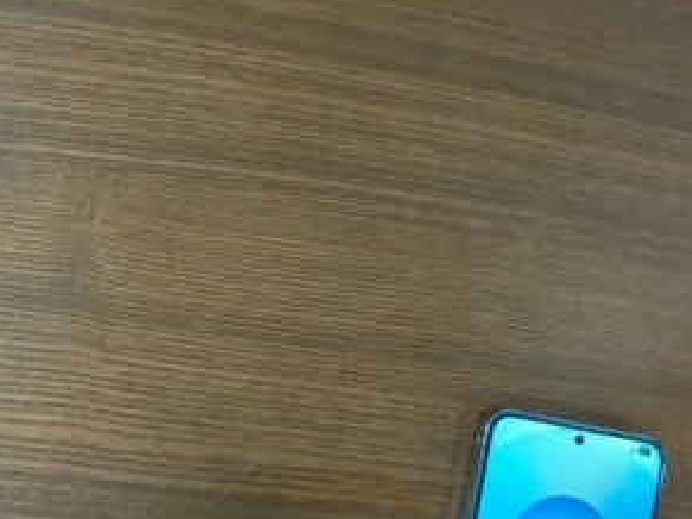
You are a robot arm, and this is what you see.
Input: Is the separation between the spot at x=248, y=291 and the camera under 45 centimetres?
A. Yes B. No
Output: A
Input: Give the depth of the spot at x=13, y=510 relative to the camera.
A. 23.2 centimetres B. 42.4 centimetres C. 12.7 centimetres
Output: A
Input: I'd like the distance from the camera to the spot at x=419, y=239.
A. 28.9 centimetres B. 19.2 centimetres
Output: A
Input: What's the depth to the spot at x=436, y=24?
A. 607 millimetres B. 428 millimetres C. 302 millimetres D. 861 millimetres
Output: C
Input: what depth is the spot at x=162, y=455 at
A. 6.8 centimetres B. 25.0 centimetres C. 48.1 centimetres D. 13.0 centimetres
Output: B
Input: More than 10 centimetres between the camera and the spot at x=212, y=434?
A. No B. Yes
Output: B
